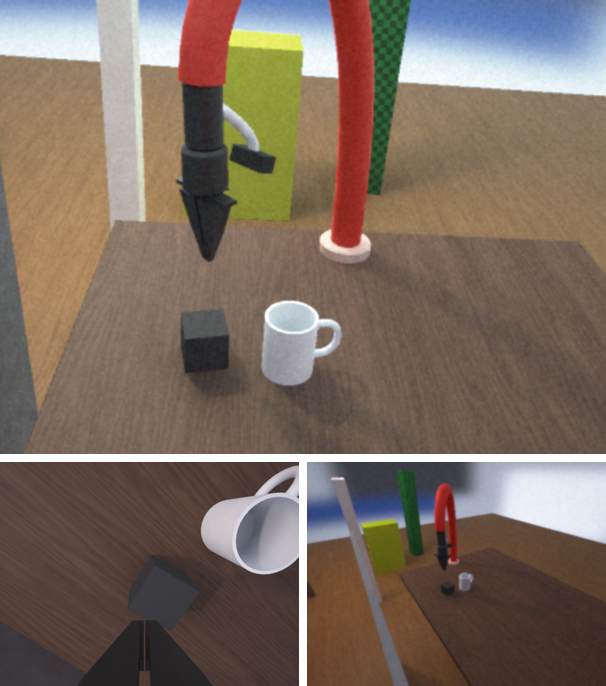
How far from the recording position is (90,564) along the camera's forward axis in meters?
0.250

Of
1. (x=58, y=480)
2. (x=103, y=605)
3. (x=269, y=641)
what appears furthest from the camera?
(x=269, y=641)

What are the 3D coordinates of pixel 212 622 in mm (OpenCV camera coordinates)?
(93, 73, 288)

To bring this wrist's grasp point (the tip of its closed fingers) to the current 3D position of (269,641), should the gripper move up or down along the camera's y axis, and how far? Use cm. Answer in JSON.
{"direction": "down", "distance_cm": 7.4}

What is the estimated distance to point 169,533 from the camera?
0.244 metres

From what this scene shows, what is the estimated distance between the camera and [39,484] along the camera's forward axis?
0.717ft

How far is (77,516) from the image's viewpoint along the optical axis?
231mm

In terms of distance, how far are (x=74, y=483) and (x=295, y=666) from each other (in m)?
0.433

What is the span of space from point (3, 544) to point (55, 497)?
88mm

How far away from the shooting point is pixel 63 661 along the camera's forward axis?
0.528m

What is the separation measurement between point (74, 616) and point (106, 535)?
12.5 centimetres

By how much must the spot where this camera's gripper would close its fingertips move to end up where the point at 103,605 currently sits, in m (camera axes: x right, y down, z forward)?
(-0.060, 0.012, 0.143)

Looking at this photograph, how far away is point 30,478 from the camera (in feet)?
0.709

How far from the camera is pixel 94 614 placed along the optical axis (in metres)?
0.272

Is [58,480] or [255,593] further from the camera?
[255,593]

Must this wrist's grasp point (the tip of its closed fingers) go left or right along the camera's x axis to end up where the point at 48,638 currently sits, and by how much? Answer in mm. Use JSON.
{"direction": "left", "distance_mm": 143}

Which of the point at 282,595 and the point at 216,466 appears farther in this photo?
the point at 282,595

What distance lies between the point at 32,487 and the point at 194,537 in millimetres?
199

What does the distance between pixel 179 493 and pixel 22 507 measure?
185mm

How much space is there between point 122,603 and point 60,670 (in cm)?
36.7

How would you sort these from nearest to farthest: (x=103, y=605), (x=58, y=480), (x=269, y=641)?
(x=58, y=480) < (x=103, y=605) < (x=269, y=641)

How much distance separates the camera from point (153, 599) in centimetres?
20.7

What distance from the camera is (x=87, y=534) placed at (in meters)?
0.238

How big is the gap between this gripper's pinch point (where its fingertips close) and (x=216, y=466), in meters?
0.202

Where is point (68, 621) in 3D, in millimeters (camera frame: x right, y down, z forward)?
(-116, 67, 273)

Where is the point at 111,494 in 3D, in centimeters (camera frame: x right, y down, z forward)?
(-4.5, -9.4, 22.6)
